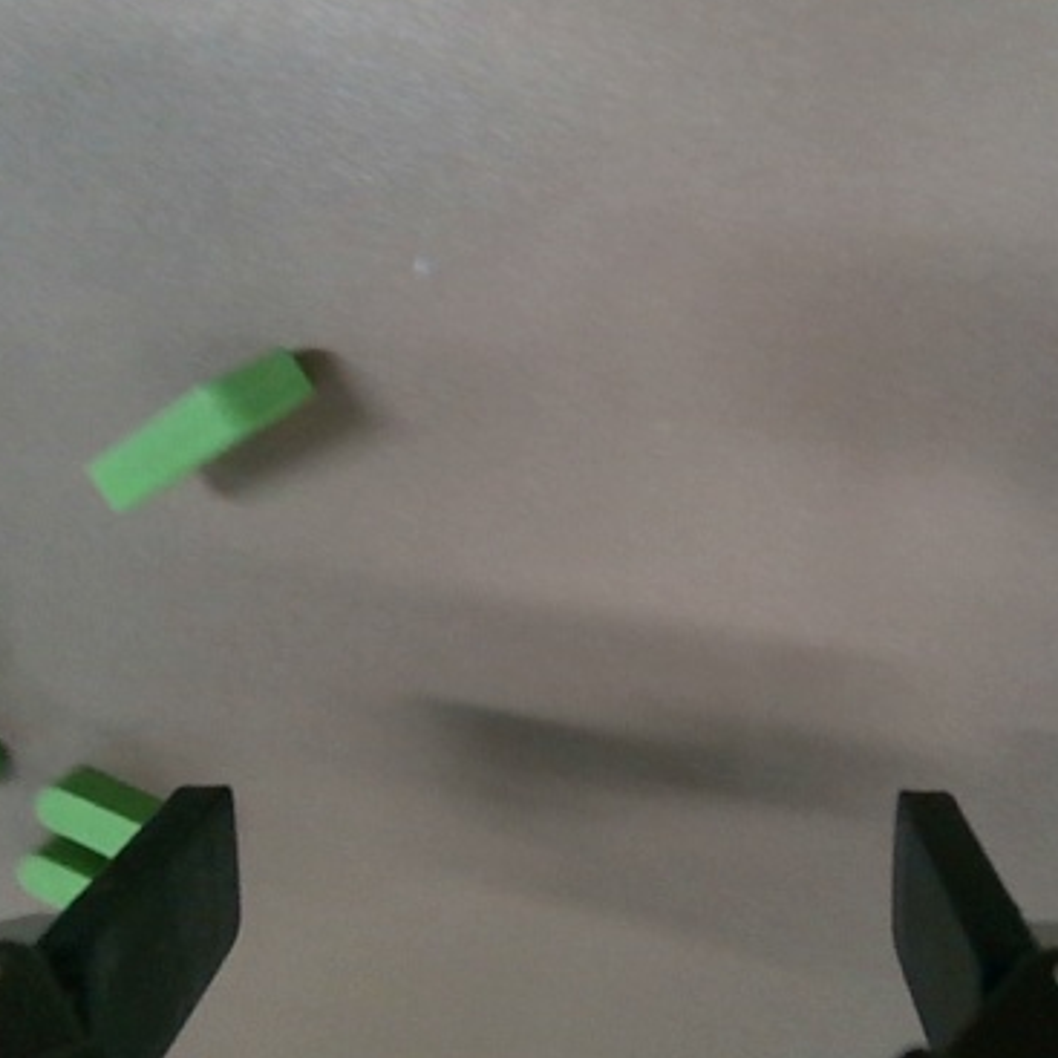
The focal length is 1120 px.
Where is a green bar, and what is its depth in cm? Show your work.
Location: (200, 433)
Opposite edges: (97, 489), (304, 364)
Apparent span = sqrt((304 - 97)^2 + (489 - 364)^2) = 242 px
Real span ≈ 3.6 cm
Distance = focal length * real span / apparent span = 1120 * 3.6 / 242 = 16.7 cm
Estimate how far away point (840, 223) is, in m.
0.160
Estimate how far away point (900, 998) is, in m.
0.184
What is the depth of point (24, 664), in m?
0.197
